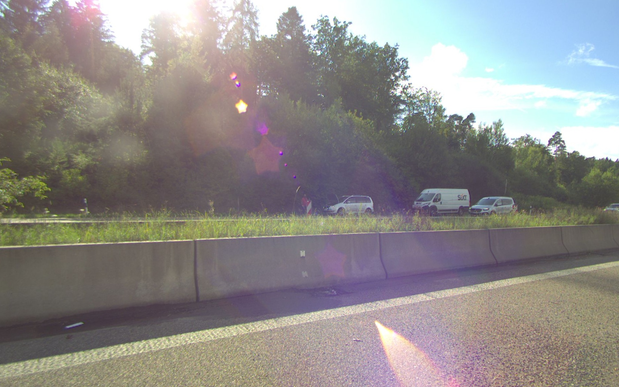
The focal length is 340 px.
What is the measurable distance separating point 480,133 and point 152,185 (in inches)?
2786

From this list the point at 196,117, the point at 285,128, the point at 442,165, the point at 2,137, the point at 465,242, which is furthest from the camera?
the point at 442,165

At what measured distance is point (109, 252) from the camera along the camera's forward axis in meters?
4.39

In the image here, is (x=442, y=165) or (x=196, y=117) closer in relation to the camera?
(x=196, y=117)

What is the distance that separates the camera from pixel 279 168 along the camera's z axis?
29234 millimetres

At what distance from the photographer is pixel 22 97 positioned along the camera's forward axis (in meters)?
22.5

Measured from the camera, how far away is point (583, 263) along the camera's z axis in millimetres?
8163

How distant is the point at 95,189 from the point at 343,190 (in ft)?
65.7

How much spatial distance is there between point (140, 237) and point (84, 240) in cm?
67

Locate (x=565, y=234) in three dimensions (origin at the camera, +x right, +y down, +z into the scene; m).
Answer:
(7.73, 1.20, 10.36)

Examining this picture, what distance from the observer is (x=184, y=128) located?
25849mm

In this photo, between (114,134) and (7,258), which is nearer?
(7,258)

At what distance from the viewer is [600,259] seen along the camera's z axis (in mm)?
8746

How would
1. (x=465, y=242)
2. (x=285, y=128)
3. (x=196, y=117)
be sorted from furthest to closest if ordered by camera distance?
(x=285, y=128), (x=196, y=117), (x=465, y=242)

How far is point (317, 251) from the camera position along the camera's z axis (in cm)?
596

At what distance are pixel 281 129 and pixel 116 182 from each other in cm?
1325

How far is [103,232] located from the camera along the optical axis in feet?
15.5

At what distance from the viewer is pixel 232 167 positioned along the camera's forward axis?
28.2 meters

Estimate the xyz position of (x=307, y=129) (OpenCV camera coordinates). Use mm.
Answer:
(-212, -5206, 29154)

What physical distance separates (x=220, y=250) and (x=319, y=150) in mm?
24363

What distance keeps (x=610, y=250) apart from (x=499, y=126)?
74098 mm

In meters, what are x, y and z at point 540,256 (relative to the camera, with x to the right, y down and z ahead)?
(6.11, 1.60, 9.06)

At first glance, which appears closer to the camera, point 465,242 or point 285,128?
point 465,242
